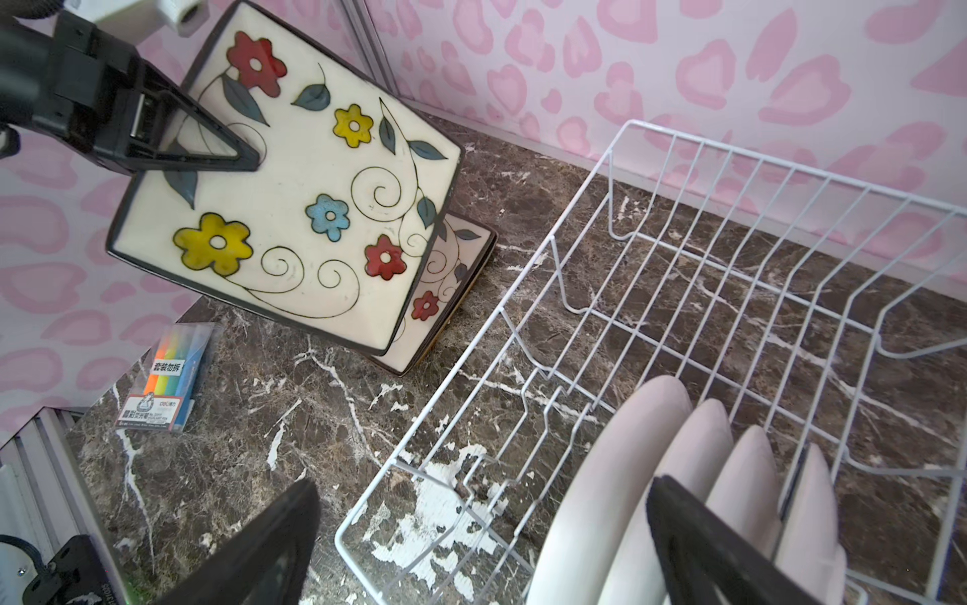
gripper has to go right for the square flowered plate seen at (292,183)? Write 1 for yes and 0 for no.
0
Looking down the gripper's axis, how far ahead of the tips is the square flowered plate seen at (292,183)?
239 millimetres
